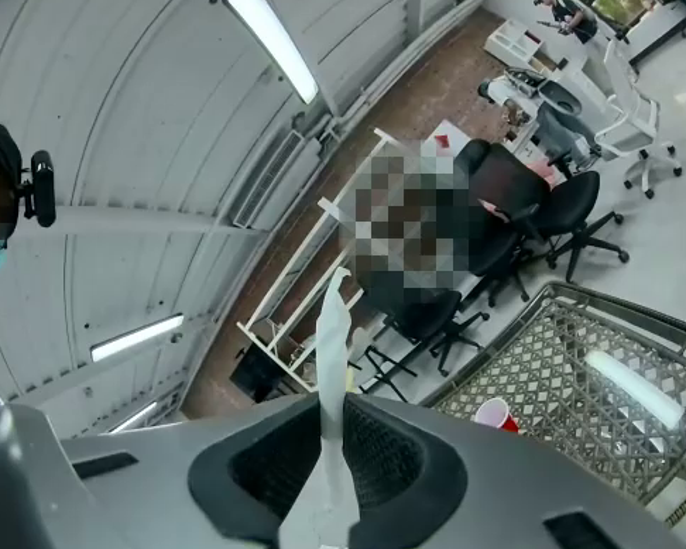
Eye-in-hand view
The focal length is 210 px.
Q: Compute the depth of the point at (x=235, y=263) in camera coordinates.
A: 3.312 m.
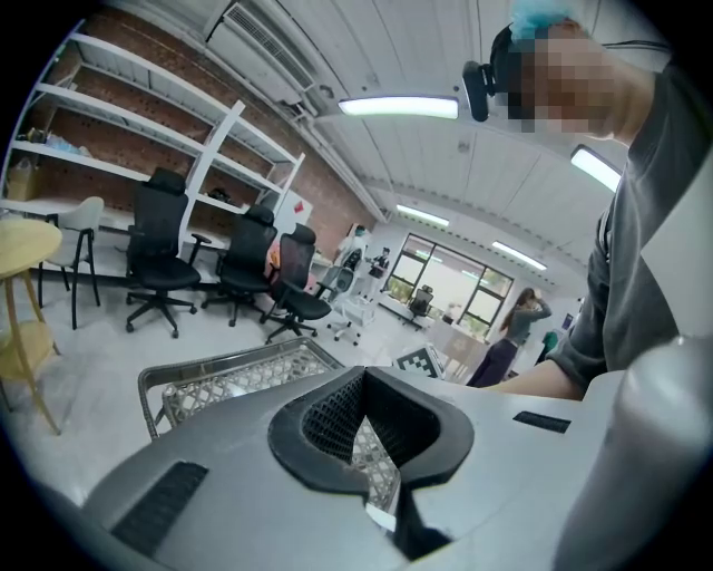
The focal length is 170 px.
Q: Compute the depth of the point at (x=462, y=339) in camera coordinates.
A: 2.155 m.
